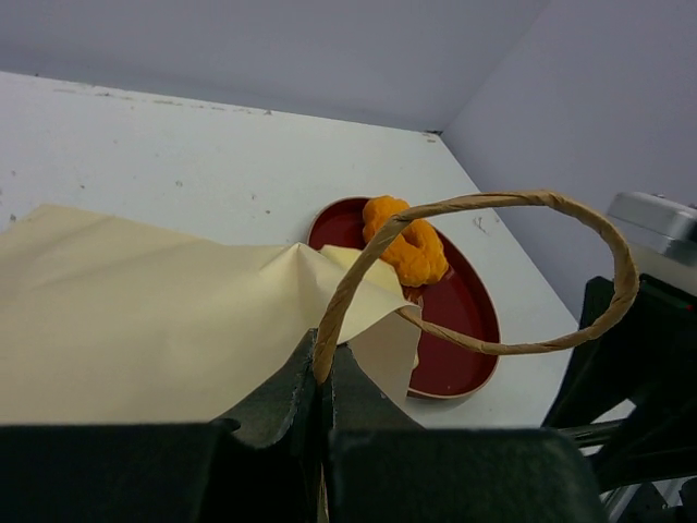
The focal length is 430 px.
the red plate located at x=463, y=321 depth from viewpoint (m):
0.60
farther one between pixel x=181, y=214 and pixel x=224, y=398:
pixel x=181, y=214
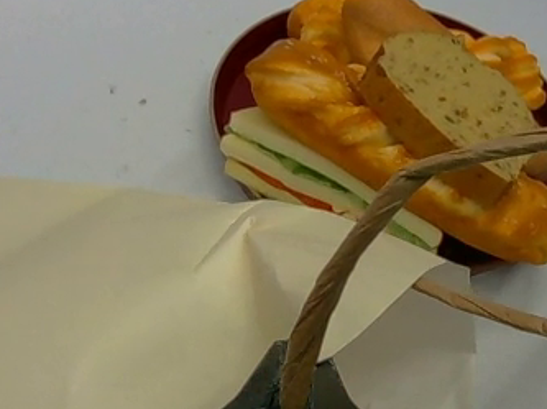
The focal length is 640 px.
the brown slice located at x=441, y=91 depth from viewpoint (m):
0.37
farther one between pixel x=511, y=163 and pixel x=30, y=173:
pixel x=30, y=173
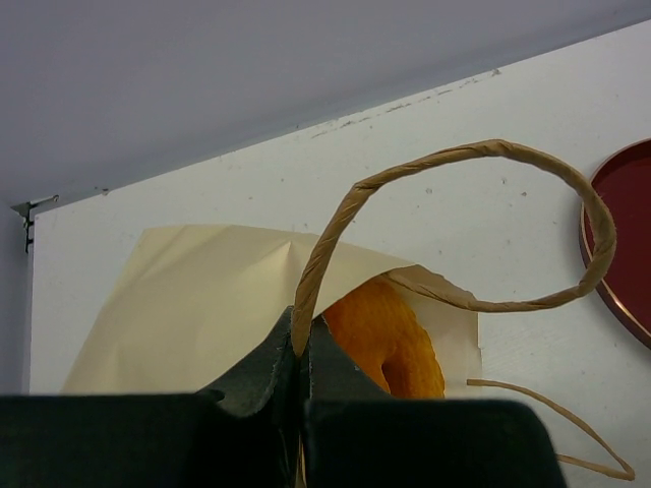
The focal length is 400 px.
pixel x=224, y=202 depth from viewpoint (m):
0.49
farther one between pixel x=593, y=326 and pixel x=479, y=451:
pixel x=593, y=326
